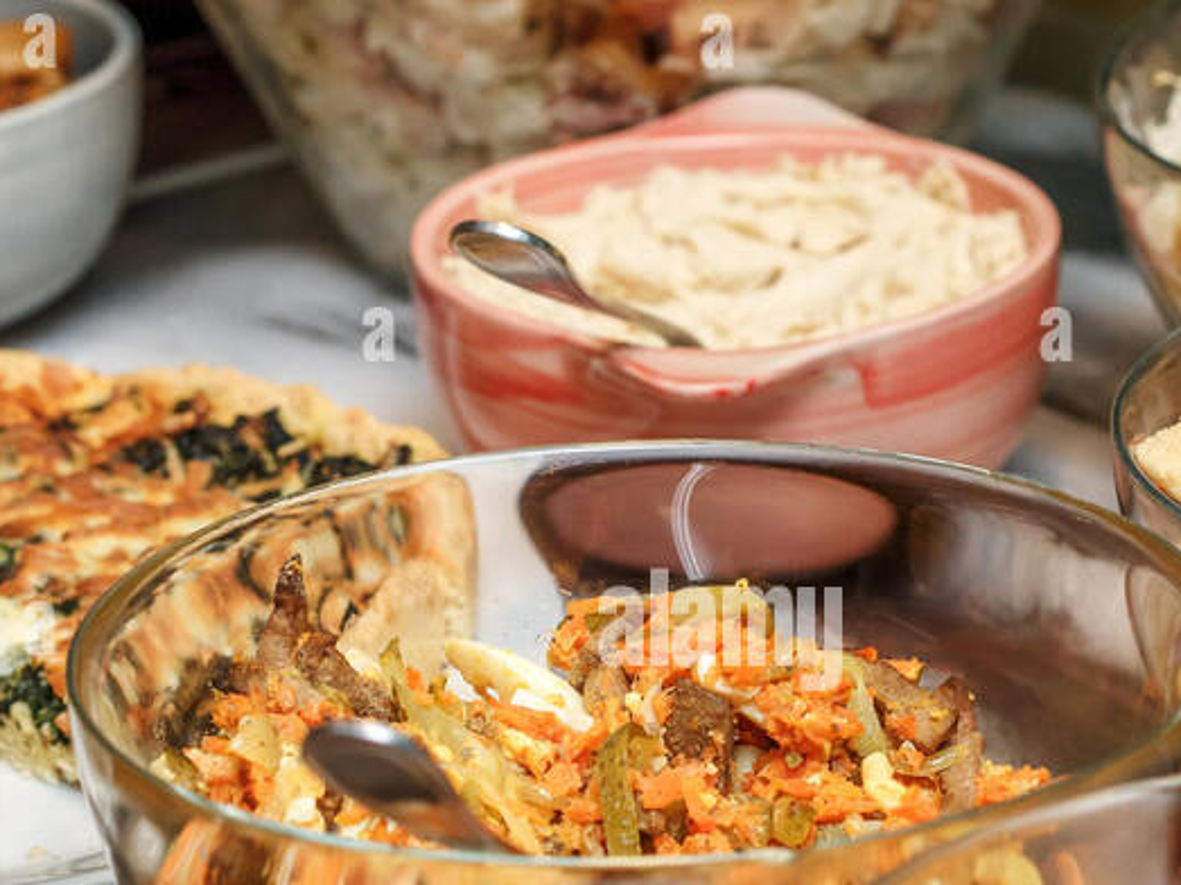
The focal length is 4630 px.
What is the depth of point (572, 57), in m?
1.26
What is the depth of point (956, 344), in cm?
111.7
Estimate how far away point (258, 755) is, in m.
0.95
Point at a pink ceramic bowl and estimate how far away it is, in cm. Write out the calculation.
Position in the image: (759, 387)
Endpoints: (418, 299), (1042, 321)
Size in pixels = √((1042 − 418)² + (321 − 299)²) = 624 px
Actual size ≈ 15.1 cm
Distance from the camera = focal length × actual size ÷ size in pixels = 4630 × 15.1 ÷ 624 = 112.0 cm
